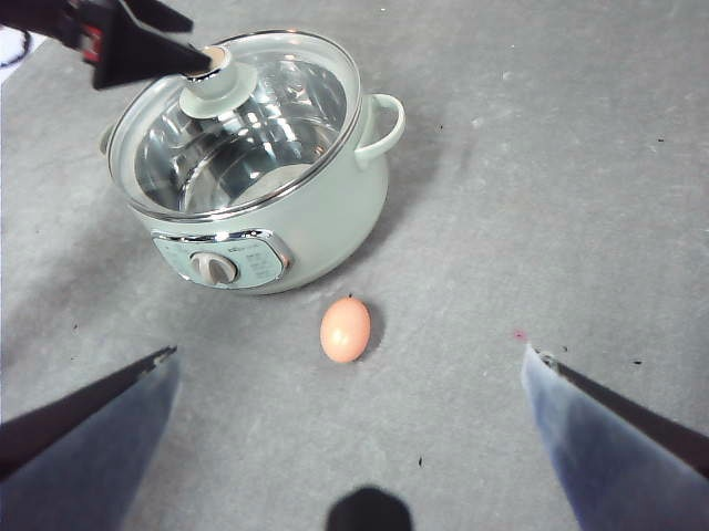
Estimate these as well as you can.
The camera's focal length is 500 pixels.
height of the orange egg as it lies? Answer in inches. Approx. 1.4 inches.
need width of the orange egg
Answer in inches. Approx. 1.6 inches.
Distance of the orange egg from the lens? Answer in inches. Approx. 16.3 inches.
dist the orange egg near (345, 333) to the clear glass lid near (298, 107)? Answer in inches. Approx. 9.1 inches.
